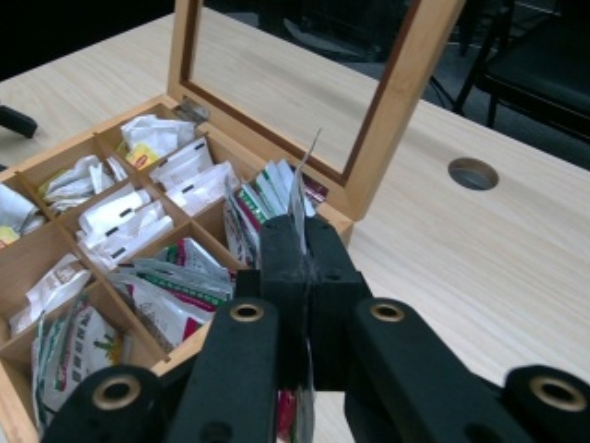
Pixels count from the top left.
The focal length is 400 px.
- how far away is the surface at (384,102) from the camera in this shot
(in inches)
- About 9.6 in
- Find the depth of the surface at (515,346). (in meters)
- About 0.308 m
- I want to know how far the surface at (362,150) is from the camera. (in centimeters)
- About 26.3 cm
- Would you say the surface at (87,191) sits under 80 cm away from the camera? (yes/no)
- Yes
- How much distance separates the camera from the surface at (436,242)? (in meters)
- About 0.367 m
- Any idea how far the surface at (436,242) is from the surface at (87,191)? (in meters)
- About 0.302 m
